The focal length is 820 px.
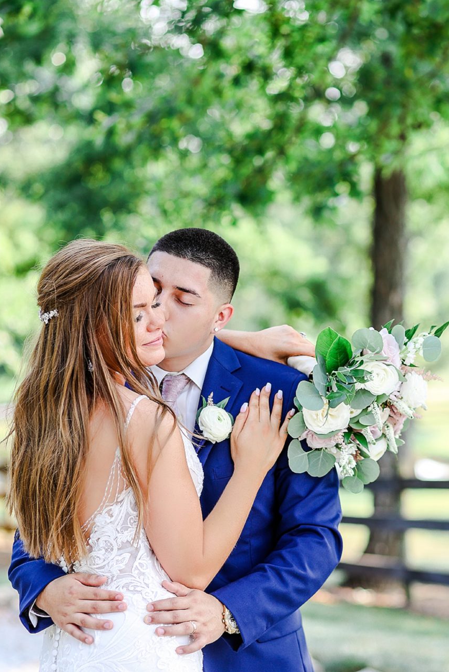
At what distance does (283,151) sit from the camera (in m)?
7.58

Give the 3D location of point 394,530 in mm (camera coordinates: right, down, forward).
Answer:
(1770, 2023, 8519)

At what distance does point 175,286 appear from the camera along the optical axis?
2.87 metres

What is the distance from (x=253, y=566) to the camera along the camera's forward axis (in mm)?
2681

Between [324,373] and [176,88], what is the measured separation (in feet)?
17.6

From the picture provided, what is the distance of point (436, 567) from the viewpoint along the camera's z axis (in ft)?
44.0

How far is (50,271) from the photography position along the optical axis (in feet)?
8.22

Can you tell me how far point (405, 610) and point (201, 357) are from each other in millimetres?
6652

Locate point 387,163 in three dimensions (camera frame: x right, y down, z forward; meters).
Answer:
(1.43, -1.50, 7.21)

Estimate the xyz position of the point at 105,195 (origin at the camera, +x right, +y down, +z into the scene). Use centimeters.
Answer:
(-140, -165, 968)

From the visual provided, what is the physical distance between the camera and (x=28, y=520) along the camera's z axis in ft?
7.98

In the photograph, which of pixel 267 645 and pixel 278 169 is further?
pixel 278 169

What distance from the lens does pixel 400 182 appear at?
940 cm

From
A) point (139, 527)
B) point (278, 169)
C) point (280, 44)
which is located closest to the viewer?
point (139, 527)

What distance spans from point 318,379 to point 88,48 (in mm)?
6570

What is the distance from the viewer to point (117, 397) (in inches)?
92.0

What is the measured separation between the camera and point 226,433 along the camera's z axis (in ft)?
8.54

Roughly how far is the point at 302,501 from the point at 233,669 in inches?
22.8

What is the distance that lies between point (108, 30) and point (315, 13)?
7.53ft

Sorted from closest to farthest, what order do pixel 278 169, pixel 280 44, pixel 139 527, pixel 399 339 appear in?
pixel 139 527 < pixel 399 339 < pixel 280 44 < pixel 278 169

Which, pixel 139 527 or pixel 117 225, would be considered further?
pixel 117 225

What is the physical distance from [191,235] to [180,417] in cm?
65
